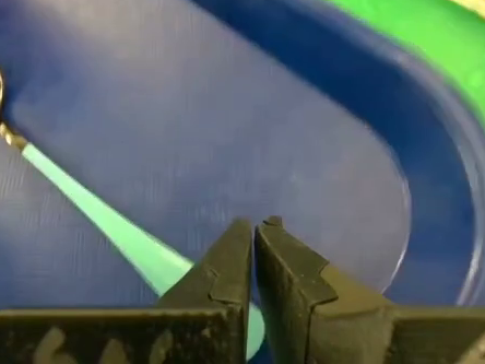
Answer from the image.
- Determine the lateral and vertical displacement of the end effector required to align it with the spoon at pixel <31, 157> in the tool frame. I need it in millimetres.
- 88 mm left, 11 mm up
- Along the line the hand is pointing, how far ahead of the fingertips does the spoon at pixel <31, 157> lie (millimetres)?
- about 41 mm
